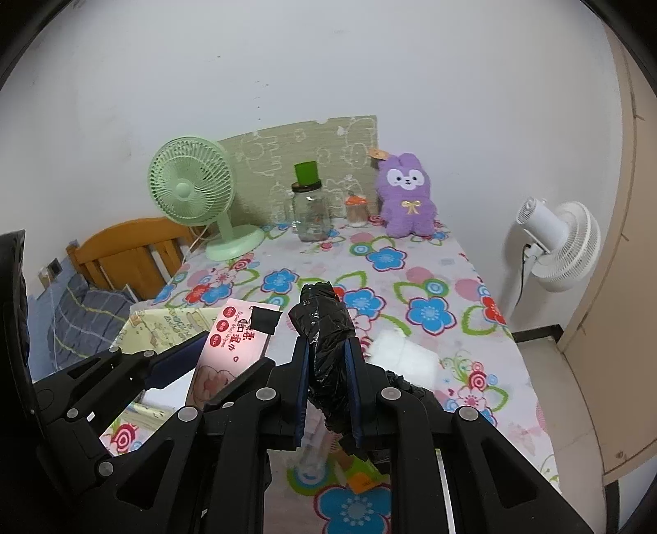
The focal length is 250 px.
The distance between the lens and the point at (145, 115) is 50.5cm.
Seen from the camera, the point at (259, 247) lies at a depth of 62.3cm.
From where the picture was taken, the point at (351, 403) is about 8.1cm away.
